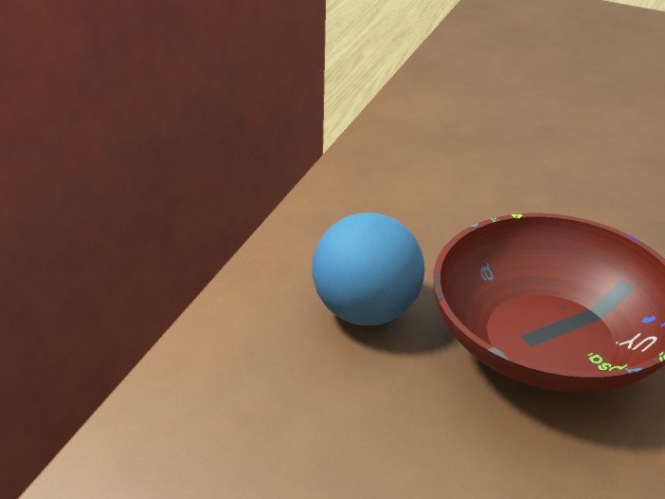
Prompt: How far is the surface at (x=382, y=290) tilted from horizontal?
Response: 75°

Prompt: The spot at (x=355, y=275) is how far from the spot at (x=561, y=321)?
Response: 11.4 cm

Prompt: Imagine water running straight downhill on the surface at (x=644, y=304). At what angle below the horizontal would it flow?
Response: 44°

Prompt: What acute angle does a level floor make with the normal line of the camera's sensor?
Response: 37°

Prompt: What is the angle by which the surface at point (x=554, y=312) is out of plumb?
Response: 90°

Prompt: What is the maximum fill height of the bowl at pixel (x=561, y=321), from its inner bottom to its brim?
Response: 3.2 cm

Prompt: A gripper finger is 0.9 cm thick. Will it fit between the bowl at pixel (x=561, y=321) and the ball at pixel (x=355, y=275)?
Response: no

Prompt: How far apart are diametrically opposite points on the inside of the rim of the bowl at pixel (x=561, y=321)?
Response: 11.6 cm

